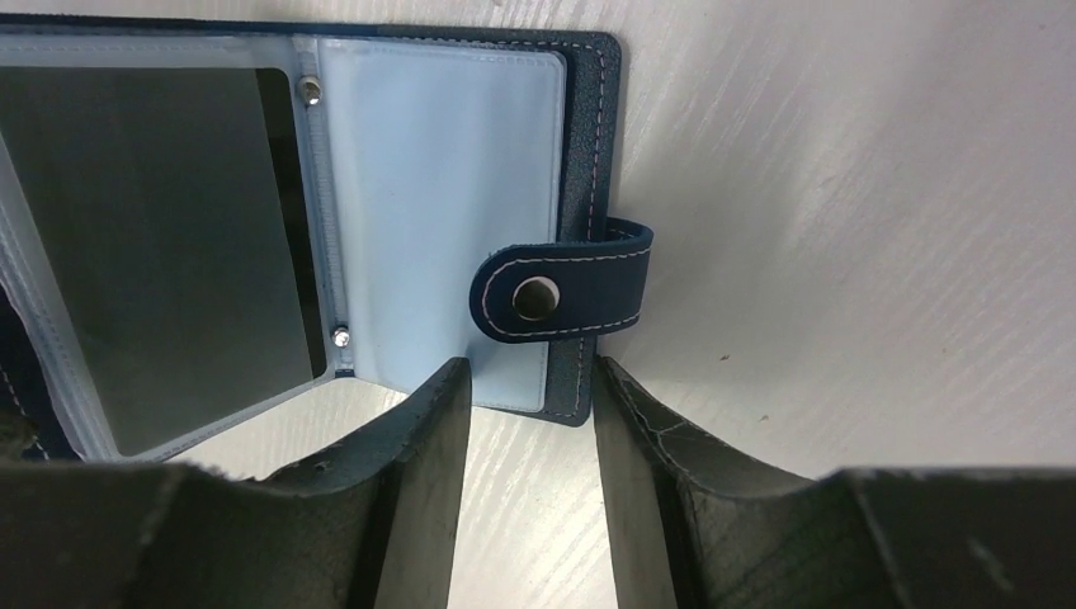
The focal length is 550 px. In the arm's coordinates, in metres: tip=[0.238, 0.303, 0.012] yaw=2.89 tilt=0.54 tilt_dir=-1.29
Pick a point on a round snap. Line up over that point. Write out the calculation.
Round snap: at (536, 298)
Where the gripper would land: (531, 364)
Error right in the image ≈ 0.009 m
Error up in the image ≈ 0.032 m
Image right, in the arm's axes = (cos(yaw), sin(yaw)) = (cos(2.89), sin(2.89)) = (-0.969, 0.249)
Image up, in the arm's axes = (-sin(yaw), cos(yaw)) = (-0.249, -0.969)
Move = error right × image right + error up × image up = 0.009 × (-0.969, 0.249) + 0.032 × (-0.249, -0.969) = (-0.017, -0.029) m
Goal = tip + move = (0.238, 0.303) + (-0.017, -0.029) = (0.221, 0.274) m
Length of the move = √((-0.017)² + (-0.029)²) = 0.034 m
Already lined up (within 0.02 m)? 0.034 ≥ 0.02, so no
